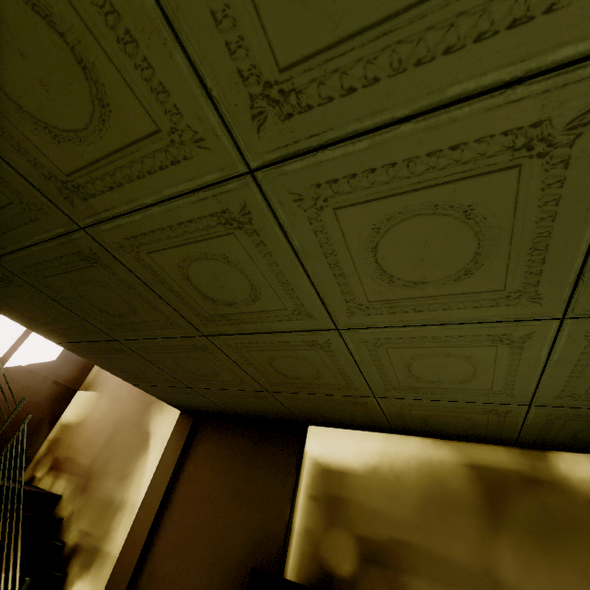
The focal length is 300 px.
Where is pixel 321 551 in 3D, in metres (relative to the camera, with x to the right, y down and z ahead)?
(0.24, 2.33, 2.68)

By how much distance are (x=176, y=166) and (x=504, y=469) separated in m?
3.31

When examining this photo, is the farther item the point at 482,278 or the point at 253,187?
the point at 482,278

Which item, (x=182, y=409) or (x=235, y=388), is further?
(x=182, y=409)

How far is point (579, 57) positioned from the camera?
638 millimetres

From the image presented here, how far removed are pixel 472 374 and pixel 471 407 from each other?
55 centimetres

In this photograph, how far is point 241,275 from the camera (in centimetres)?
148

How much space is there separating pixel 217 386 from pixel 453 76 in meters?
2.97

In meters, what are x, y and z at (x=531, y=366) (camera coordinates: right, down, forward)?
(1.27, 0.38, 1.58)

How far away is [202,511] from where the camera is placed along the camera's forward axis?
3326 millimetres

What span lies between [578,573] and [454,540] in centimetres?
75

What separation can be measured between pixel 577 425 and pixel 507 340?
1242mm

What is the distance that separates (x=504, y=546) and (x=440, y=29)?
10.6 ft

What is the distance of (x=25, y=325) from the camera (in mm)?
2760

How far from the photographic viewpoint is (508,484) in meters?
2.46

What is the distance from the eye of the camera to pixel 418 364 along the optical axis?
1.81 meters

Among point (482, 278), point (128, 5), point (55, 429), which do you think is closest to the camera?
point (128, 5)

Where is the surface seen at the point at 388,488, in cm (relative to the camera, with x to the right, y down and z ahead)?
(88, 181, 277)

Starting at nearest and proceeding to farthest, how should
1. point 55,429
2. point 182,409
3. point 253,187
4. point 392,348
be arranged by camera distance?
point 253,187, point 392,348, point 182,409, point 55,429

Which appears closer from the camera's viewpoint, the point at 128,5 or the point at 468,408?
the point at 128,5

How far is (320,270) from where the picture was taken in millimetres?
1334

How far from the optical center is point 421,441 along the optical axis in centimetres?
290

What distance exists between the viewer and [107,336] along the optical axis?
2527 millimetres
